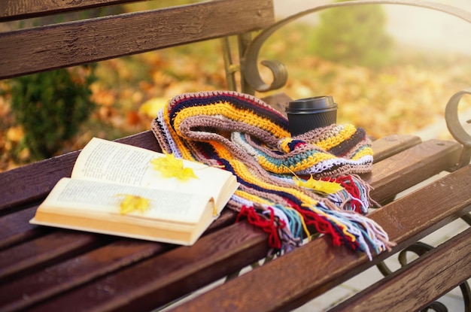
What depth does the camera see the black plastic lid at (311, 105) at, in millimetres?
roughly 1499 millimetres
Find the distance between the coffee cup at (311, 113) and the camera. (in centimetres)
roughly 150.0 centimetres
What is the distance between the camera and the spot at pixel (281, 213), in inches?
roughly 50.5 inches
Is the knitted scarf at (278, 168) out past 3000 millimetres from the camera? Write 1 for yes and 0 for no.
0
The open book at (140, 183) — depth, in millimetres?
roughly 1343 millimetres
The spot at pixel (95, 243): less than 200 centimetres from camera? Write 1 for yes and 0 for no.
1
